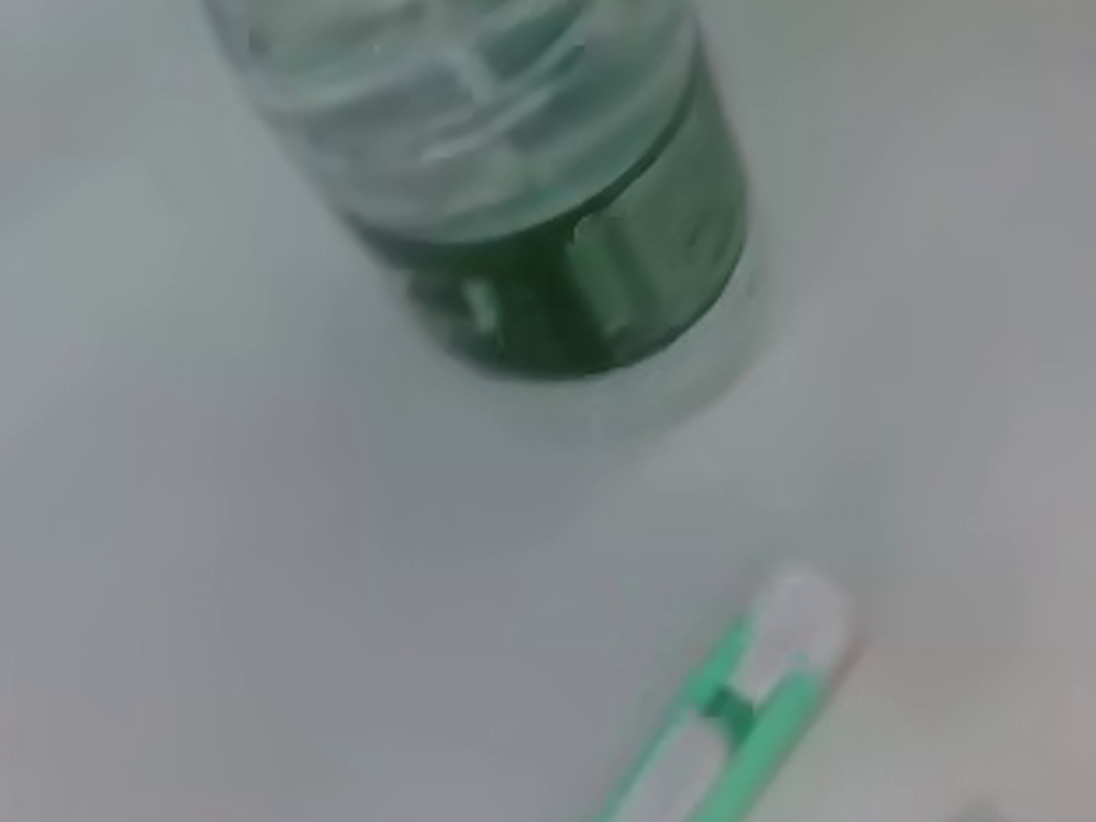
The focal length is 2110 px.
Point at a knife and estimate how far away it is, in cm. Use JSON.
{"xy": [677, 781], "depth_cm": 30.8}
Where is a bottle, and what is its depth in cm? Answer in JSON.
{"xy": [449, 36], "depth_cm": 24.4}
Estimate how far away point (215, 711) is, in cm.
33.6
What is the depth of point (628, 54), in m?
0.26
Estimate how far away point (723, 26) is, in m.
0.37
